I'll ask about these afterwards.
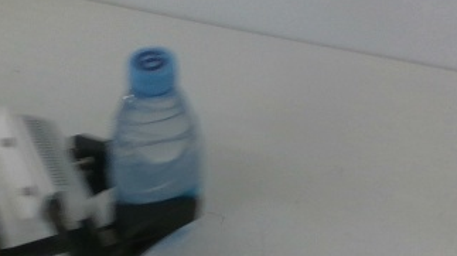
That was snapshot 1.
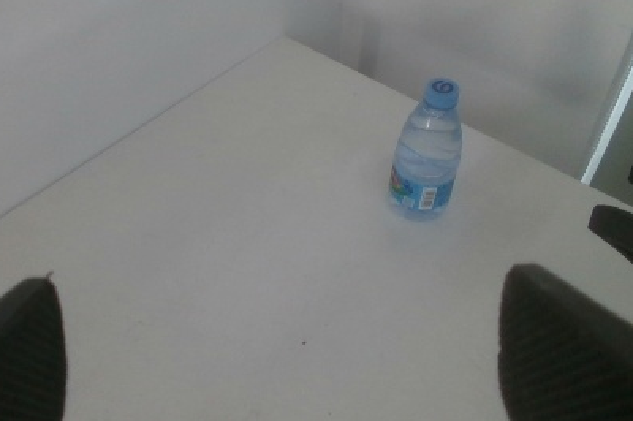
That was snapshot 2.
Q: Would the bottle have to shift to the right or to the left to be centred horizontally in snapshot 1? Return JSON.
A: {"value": "right"}
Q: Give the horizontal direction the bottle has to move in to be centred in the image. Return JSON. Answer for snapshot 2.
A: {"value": "left"}
